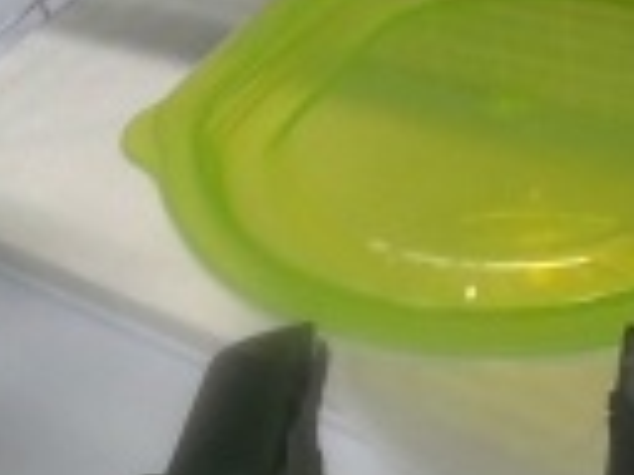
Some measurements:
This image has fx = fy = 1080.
- How much further from the camera does pixel [42, 27] appear to be than pixel [27, 170] in inches?
= 2.1
- Looking at this photo, what's the depth of pixel [160, 155] in inches?
= 6.8
- How far into the scene is pixel [230, 472], counting from the camera in inches?
= 3.1
- In terms of distance to the camera, which is greater: pixel [37, 254] or pixel [200, 106]?
= pixel [37, 254]
- Say the depth of pixel [378, 423]. (in inches)
= 8.2
- Distance, pixel [42, 27] to pixel [27, 170] in inches?
= 2.8
